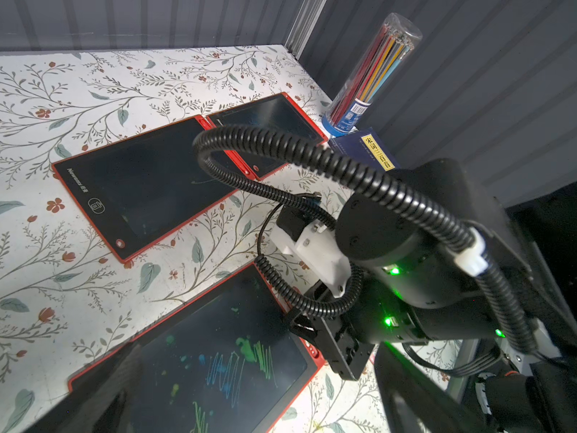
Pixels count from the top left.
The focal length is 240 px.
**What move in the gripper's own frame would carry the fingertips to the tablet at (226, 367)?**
Left by 0.031 m, down by 0.157 m, forward by 0.096 m

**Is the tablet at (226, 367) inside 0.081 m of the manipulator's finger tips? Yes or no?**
No

